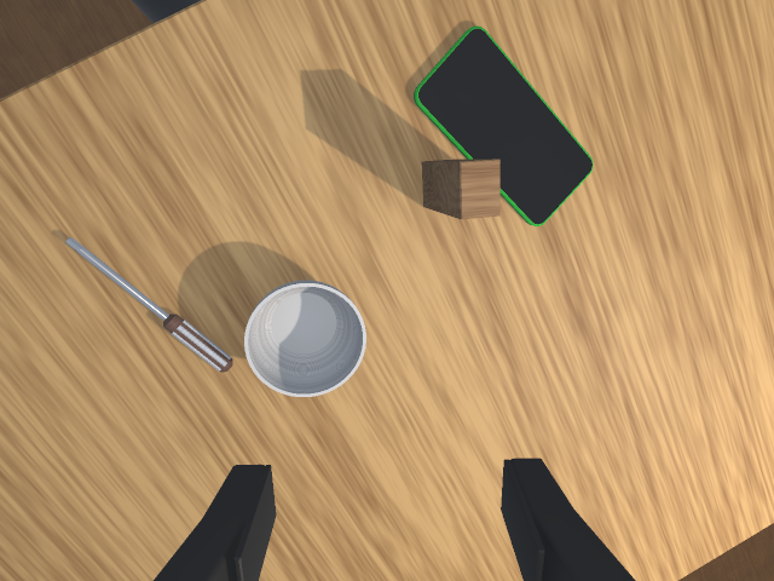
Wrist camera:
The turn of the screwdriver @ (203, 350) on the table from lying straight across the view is 46°.
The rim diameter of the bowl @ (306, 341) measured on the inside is 81 millimetres.
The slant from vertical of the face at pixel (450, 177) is 0°.
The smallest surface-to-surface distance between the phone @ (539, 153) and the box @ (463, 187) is 7 millimetres.
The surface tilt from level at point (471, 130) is 0°.
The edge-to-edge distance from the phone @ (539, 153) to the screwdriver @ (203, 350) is 235 millimetres.
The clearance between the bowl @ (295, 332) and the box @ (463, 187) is 89 millimetres.
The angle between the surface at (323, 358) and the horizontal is 56°.
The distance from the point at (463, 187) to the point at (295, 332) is 179 millimetres.
